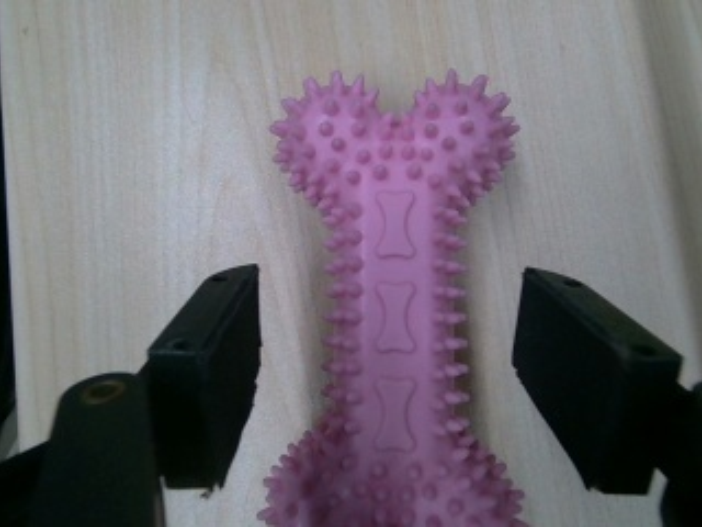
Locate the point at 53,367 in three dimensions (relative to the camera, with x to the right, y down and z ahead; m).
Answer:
(-0.086, 0.030, 0.136)

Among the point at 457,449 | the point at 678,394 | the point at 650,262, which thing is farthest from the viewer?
the point at 650,262

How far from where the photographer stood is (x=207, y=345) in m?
0.069

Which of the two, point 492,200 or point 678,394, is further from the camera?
point 492,200

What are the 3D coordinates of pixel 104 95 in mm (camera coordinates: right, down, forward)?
(-76, -52, 144)

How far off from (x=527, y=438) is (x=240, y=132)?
0.388 feet

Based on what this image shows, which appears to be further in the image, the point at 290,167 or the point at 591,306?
the point at 290,167

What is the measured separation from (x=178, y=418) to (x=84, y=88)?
0.122 meters

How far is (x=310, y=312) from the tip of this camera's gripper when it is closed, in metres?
0.029

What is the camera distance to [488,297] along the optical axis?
5.23 inches

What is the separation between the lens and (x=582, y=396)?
7.6cm

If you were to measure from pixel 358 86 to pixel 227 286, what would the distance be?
0.059 m

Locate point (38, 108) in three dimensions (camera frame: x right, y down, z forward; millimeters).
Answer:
(-97, -48, 145)

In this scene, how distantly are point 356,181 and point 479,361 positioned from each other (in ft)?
0.199

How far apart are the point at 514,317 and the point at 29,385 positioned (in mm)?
140

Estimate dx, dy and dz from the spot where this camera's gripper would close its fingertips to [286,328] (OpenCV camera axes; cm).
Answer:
(-2.5, 1.2, 2.2)

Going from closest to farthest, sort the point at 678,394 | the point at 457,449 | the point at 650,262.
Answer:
1. the point at 678,394
2. the point at 457,449
3. the point at 650,262

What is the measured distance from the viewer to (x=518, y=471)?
12.8 cm

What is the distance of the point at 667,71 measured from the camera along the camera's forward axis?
0.137m

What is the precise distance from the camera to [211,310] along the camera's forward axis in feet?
0.259

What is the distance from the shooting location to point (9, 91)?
0.146 metres

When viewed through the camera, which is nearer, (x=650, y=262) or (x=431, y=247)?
(x=431, y=247)

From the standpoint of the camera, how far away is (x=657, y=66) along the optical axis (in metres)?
0.138

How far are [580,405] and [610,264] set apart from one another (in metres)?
0.069

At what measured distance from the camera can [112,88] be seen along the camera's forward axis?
0.474 feet

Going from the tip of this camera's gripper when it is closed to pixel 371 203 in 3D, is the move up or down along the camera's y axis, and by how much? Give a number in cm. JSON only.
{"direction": "up", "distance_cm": 2.0}

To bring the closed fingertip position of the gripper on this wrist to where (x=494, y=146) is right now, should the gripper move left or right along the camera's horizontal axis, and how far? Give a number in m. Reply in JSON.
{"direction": "right", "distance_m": 0.028}
